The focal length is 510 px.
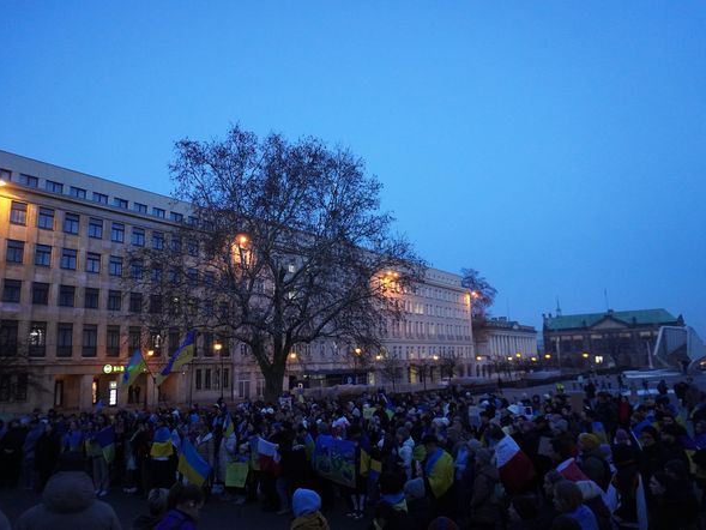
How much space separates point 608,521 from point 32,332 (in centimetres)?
4754

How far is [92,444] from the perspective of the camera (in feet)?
45.5

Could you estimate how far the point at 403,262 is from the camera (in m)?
31.4

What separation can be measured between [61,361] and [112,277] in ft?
30.1

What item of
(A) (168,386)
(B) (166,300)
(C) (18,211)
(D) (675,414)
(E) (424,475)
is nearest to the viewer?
(E) (424,475)

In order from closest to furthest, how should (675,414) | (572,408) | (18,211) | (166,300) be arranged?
(675,414)
(572,408)
(166,300)
(18,211)

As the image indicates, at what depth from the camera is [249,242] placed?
104 ft

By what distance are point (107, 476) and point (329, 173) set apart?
21531 mm

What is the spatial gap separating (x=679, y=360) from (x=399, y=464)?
66.4 meters

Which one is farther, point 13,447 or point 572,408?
point 572,408

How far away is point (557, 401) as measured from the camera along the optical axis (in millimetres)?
18373

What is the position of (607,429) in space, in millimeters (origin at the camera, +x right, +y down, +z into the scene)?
(7937, 5156, 16111)

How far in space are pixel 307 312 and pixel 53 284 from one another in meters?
27.5

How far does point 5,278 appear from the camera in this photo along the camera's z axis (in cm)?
4124

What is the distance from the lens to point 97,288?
4761cm

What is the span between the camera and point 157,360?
50.7 metres

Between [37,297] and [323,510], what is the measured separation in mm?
41479

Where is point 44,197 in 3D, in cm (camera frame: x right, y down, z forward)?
(-2758, -606, 4444)

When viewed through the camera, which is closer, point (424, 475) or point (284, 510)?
point (424, 475)

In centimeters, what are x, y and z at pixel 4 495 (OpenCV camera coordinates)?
(-965, 638, 1370)

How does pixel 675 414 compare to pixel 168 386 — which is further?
pixel 168 386

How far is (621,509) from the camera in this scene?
6433mm

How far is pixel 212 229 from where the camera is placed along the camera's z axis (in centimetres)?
3030
